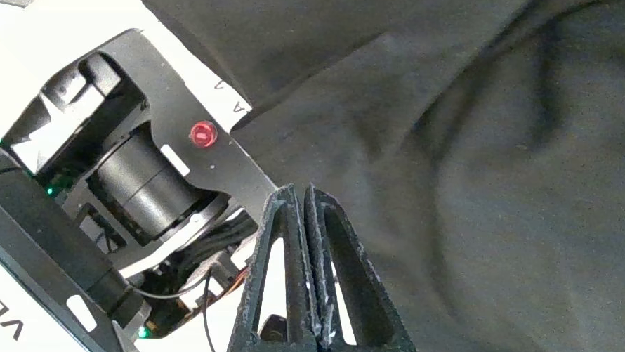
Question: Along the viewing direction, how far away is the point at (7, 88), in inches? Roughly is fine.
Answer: 19in.

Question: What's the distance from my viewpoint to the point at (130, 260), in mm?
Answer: 574mm.

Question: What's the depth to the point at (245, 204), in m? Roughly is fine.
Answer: 0.50m.

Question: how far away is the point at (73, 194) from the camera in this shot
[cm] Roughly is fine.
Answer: 55cm.

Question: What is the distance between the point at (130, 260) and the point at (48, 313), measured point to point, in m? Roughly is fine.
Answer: 0.38m.

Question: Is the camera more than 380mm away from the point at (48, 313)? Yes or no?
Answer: No.

